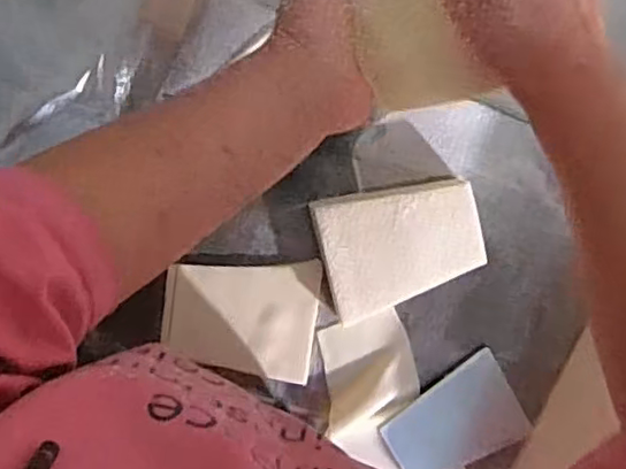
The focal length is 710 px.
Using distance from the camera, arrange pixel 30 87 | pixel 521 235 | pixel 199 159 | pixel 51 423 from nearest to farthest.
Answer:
pixel 51 423 < pixel 199 159 < pixel 30 87 < pixel 521 235

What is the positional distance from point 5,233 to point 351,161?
288 millimetres

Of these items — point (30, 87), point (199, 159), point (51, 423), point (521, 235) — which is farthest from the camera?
point (521, 235)

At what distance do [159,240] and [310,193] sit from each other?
0.663 feet

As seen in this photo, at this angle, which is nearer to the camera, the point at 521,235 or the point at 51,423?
the point at 51,423

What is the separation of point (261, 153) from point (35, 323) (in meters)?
0.136

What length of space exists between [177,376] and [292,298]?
207mm

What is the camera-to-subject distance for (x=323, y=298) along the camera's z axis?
54.0 cm

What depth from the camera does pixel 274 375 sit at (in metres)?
0.540

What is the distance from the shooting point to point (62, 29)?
1.604 ft

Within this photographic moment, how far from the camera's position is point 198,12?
1.621 ft

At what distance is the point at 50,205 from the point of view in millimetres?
306

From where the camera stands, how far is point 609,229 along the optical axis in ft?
1.152

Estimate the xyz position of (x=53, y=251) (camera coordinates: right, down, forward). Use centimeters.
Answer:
(-11.3, 0.7, 30.0)

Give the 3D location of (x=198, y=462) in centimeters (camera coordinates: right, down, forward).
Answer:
(-4.5, 8.9, 27.5)

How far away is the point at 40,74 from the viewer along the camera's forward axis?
0.490m

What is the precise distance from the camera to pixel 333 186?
52.7 cm

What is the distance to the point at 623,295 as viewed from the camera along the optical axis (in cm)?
34.8

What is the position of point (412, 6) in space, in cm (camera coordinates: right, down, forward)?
(5.3, -12.7, 40.1)

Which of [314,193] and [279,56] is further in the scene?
[314,193]

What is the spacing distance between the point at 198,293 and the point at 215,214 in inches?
6.91

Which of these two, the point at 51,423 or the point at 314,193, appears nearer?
the point at 51,423

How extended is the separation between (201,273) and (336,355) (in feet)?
0.407
